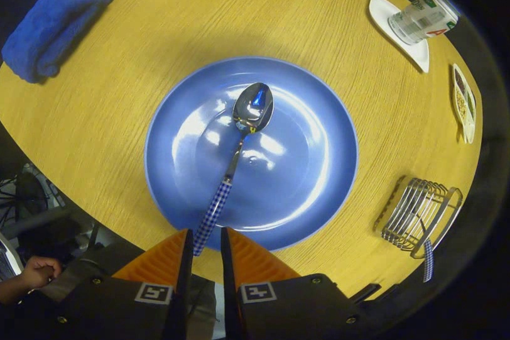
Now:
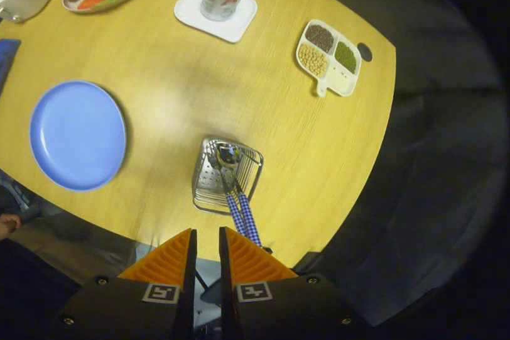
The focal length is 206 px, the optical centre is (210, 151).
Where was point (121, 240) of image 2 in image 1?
[202, 280]
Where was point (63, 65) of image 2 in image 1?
[216, 26]
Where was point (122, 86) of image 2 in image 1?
[329, 85]
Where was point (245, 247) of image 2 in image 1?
on the gripper
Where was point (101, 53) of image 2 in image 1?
[291, 29]
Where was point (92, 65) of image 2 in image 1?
[278, 41]
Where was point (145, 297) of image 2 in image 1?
on the gripper
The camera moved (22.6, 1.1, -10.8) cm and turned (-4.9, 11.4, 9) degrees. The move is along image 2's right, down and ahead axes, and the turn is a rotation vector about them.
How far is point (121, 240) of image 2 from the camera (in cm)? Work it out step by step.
In image 1: (202, 280)
Lens distortion: too large to triangulate
Depth by eye ≈ 53.5 cm
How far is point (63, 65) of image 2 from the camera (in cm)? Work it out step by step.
In image 1: (216, 26)
Lens distortion: too large to triangulate
Depth by eye ≈ 28.7 cm
